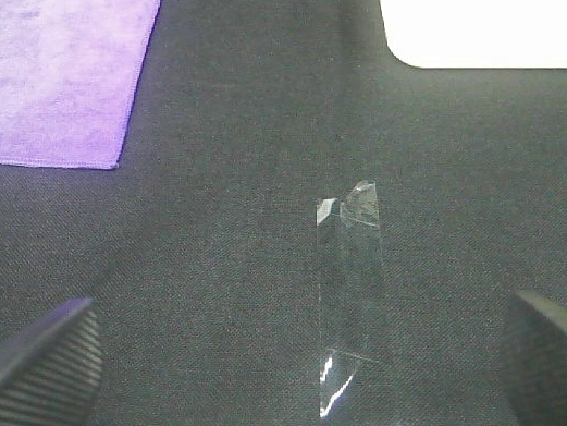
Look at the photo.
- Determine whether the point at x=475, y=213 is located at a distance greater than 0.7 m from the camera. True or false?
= false
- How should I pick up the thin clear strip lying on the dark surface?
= Lift it gently from one end, since it is thin and could crease or tear.
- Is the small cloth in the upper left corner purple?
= Yes, the cloth in that corner is purple.
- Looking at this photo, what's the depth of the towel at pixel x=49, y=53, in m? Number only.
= 0.472
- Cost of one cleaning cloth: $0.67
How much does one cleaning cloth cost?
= One cleaning cloth costs $0.67.
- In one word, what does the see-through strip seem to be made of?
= Plastic
